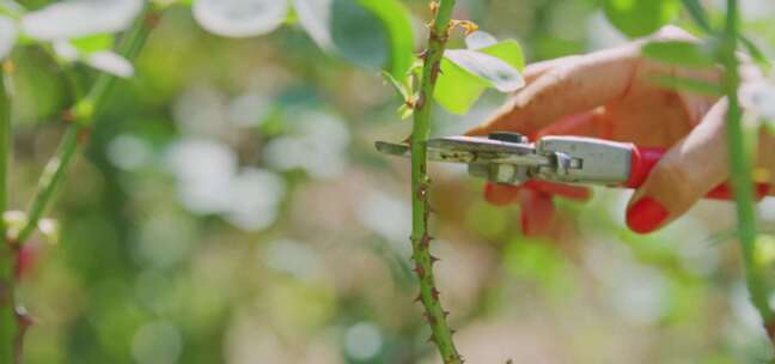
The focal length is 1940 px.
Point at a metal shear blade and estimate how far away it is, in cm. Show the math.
Position in the image: (473, 151)
Opposite edges: (376, 145), (550, 159)
Apparent size = √((550 − 376)² + (159 − 145)²) = 175 px
Actual size ≈ 7.5 cm
Distance from the camera = focal length × actual size / apparent size = 1940 × 7.5 / 175 = 83.1 cm
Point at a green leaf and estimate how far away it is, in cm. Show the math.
Position in the image: (470, 83)
Opposite edges: (437, 101), (519, 47)
Apparent size = √((519 − 437)² + (101 − 47)²) = 98 px
Actual size ≈ 4.0 cm
Distance from the camera = focal length × actual size / apparent size = 1940 × 4.0 / 98 = 79.2 cm
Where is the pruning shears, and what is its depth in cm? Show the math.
Position in the image: (551, 161)
Opposite edges: (376, 143), (767, 186)
Apparent size = √((767 − 376)² + (186 − 143)²) = 393 px
Actual size ≈ 17.4 cm
Distance from the camera = focal length × actual size / apparent size = 1940 × 17.4 / 393 = 85.9 cm
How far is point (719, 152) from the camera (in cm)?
84.4
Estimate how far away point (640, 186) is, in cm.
88.9
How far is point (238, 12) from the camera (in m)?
0.742
